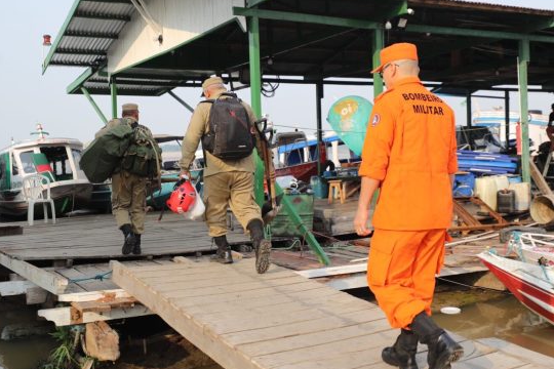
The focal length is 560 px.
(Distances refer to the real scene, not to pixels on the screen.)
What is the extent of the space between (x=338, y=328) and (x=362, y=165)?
4.64ft

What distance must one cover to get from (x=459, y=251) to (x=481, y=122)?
26.5 meters

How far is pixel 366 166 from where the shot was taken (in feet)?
9.61

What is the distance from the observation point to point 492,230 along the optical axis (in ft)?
31.1

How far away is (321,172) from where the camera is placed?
14296mm

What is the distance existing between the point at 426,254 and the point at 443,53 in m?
11.0

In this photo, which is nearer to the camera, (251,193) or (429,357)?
(429,357)

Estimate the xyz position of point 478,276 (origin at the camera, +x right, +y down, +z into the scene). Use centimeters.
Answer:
(280, 128, 782)

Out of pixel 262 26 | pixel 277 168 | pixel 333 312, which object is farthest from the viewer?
pixel 277 168

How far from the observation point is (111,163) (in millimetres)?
5955

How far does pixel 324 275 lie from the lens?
6.30 m

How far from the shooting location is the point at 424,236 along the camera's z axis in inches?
114

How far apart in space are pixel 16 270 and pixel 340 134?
246 inches

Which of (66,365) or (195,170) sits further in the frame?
(195,170)

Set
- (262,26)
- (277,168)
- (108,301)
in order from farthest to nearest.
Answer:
(277,168)
(262,26)
(108,301)

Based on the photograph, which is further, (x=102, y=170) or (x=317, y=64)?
(x=317, y=64)

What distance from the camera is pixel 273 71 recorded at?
47.1ft

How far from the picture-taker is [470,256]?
7.86 meters

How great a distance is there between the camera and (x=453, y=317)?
284 inches

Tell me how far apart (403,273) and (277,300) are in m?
1.79

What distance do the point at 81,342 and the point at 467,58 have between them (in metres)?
12.5

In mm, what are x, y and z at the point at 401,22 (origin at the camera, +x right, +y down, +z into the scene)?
(1981, -2585, 8883)

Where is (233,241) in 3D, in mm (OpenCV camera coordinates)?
(-567, 740, 7299)
